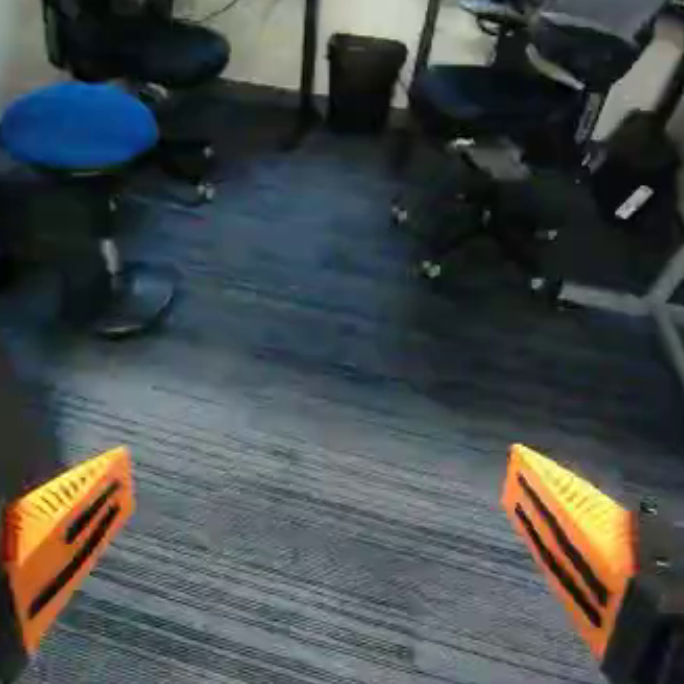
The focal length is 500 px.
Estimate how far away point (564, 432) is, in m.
1.25
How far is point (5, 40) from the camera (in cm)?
208.2
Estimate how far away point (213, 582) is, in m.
0.93
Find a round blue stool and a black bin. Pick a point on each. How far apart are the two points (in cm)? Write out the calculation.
Round blue stool: at (78, 128), depth ~ 104.2 cm
Black bin: at (363, 80), depth ~ 239.2 cm
Difference across the image ~ 111.9 cm
Depth difference = 239.2 - 104.2 = 135.0 cm
Total distance = sqrt(difference across the image**2 + depth difference**2) = sqrt(111.9**2 + 135.0**2) = 175.3 cm
